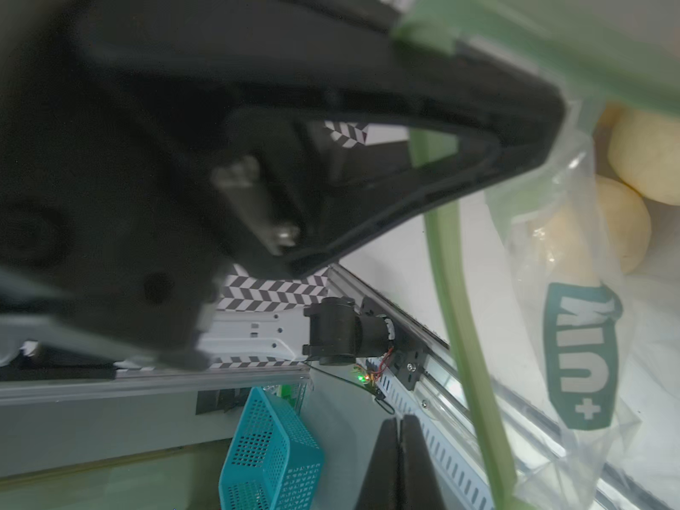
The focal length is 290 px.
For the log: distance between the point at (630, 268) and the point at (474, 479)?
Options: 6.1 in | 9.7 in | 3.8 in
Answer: 9.7 in
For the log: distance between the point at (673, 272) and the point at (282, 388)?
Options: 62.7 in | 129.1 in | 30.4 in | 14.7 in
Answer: 30.4 in
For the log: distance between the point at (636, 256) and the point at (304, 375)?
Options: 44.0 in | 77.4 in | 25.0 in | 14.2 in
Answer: 25.0 in
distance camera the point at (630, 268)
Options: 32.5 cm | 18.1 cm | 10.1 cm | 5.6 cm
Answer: 18.1 cm
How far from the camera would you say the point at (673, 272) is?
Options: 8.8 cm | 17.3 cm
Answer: 17.3 cm
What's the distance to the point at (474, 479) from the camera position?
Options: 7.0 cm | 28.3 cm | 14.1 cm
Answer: 28.3 cm
